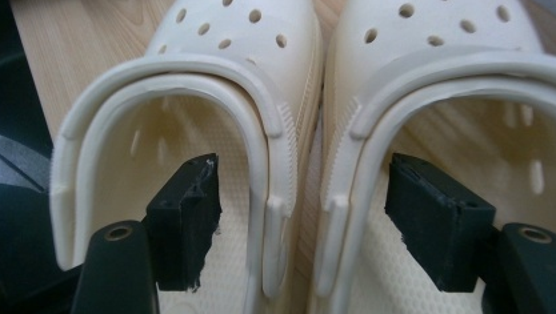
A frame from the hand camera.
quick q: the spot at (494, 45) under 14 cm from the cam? Yes.
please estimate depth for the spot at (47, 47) Around 25.6 cm.
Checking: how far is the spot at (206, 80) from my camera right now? Maybe 8.8 cm.
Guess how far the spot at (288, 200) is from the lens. 9.5 cm, roughly.
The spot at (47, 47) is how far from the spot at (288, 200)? Around 28.6 cm, point to point.
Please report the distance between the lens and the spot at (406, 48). It's 10.1 cm away.
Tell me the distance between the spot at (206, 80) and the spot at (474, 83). I'd say 7.5 cm.
